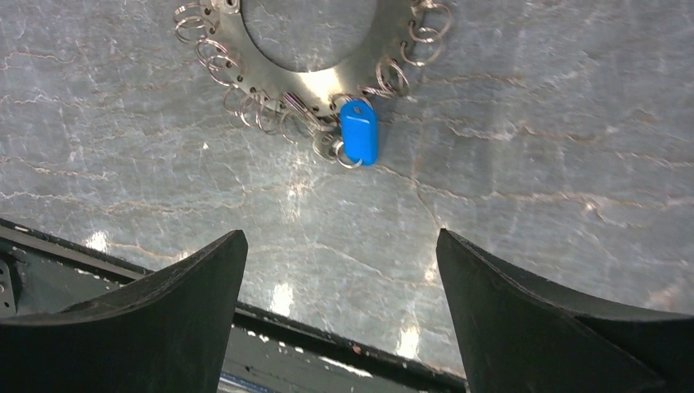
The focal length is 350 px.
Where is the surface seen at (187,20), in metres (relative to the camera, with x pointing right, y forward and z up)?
(-0.104, 0.229, 0.116)

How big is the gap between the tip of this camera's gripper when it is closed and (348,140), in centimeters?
8.4

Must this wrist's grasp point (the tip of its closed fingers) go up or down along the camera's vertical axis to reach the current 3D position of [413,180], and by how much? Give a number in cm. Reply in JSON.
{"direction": "up", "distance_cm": 2.8}

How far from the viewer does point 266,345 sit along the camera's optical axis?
30.1cm

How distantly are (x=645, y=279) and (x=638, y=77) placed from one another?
0.395 feet

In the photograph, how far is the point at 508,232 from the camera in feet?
0.733

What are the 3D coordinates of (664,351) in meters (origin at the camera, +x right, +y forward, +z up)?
(0.044, 0.048, -0.021)

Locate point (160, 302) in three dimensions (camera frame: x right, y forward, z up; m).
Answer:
(-0.043, 0.081, -0.024)

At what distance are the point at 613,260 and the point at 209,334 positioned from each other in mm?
232

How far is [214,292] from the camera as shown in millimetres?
114

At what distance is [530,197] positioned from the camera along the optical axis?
0.214 meters

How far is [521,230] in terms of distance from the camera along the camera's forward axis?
0.725 ft

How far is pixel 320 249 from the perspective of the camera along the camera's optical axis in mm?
260

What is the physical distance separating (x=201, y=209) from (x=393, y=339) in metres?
0.179

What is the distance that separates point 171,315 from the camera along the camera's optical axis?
86 mm

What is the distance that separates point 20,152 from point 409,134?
330 millimetres

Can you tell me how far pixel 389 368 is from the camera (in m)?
0.284

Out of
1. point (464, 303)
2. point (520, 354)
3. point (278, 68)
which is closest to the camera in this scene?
point (520, 354)

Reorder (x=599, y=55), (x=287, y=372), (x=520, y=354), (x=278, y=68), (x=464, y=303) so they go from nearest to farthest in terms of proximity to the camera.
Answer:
(x=520, y=354), (x=464, y=303), (x=599, y=55), (x=278, y=68), (x=287, y=372)

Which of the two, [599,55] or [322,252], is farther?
[322,252]

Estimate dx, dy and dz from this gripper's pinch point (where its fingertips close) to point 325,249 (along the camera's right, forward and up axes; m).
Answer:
(-0.013, 0.110, -0.020)

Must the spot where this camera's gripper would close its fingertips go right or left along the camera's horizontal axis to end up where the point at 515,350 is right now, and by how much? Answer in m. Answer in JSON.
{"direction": "right", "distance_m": 0.042}

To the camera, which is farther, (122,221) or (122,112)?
(122,221)

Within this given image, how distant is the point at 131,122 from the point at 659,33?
332 mm

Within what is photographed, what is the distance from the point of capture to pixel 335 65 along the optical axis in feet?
0.702

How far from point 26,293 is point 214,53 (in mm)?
330
